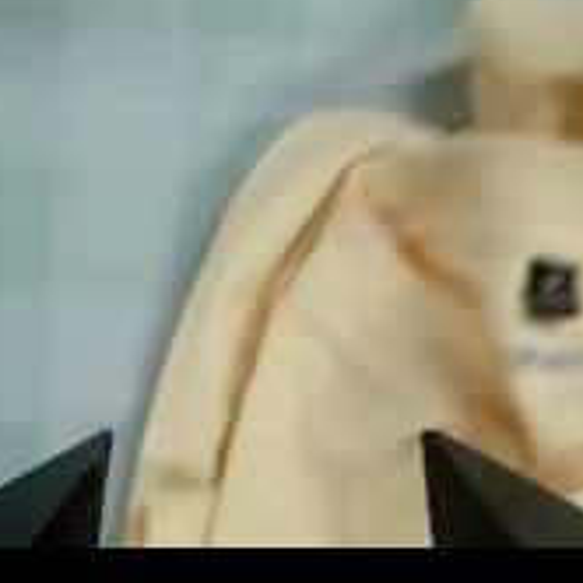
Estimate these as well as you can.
From the lens, the spot at pixel (107, 79) is about 10.8 inches away.
From the lens, the spot at pixel (152, 247) is about 11.0 inches away.
From the lens, the spot at pixel (328, 423) is about 11.7 inches away.
From the lens, the spot at pixel (233, 166) is about 11.4 inches away.
From the lens, the spot at pixel (33, 75) is about 10.7 inches away.
From the lens, the spot at pixel (142, 489) is about 11.0 inches away.
The spot at pixel (89, 503) appears at a camera distance of 6.9 inches.
